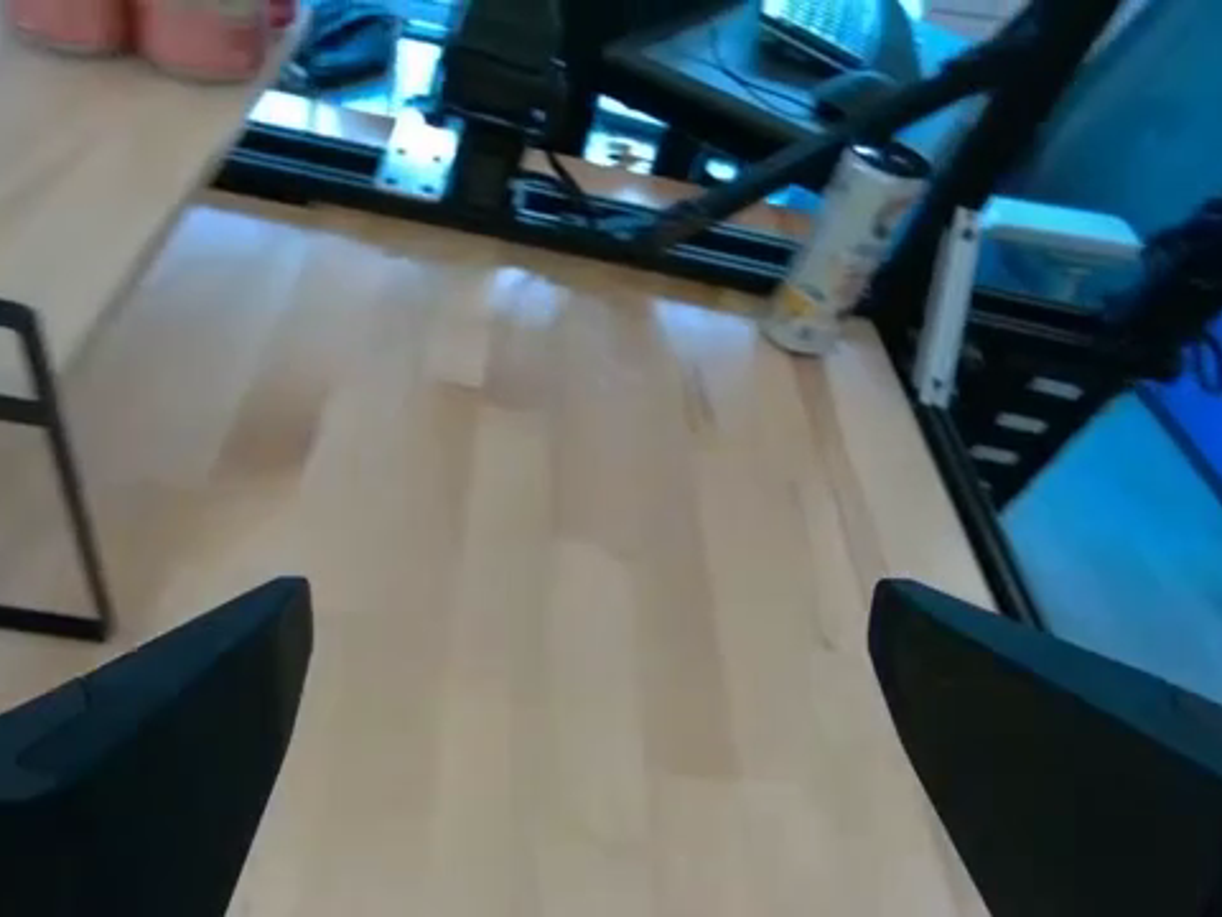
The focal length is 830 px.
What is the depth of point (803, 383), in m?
0.620
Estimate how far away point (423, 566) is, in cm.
43.2
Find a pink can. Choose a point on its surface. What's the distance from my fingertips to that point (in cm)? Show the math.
Where the fingertips would meet: pixel (587, 611), depth ≈ 11.0 cm
Pink can: pixel (202, 36), depth ≈ 42.1 cm
Forward = object depth - fingertip depth = 42.1 - 11.0 = 31.1 cm
Right of the fingertips ≈ -16.9 cm
Down from the fingertips ≈ -24.1 cm
Total distance = √(forward² + right² + down²) = √(31.1² + (-16.9)² + (-24.1)²) = 42.8 cm
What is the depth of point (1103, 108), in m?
1.647
